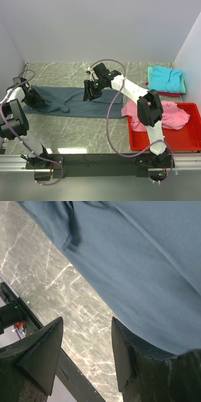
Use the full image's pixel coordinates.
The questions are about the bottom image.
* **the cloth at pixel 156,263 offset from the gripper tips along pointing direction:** 8.4 cm
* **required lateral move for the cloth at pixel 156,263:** right
